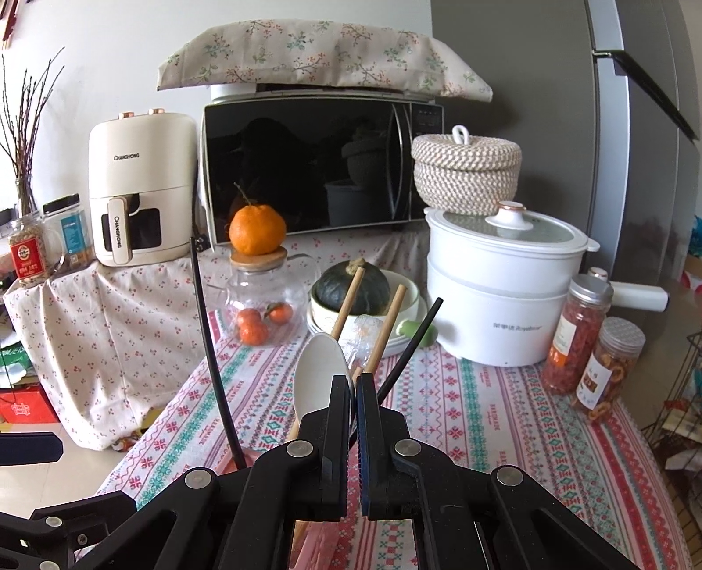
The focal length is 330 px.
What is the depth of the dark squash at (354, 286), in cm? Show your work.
True size ≈ 10.5 cm
Edges: (313, 286), (389, 286)
Apparent size = 389 − 313 = 76 px
Distance = focal length × true size / apparent size = 330 × 10.5 / 76 = 45.6 cm
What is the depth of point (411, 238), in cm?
70.3
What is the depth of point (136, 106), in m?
0.612
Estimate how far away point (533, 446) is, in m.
0.283
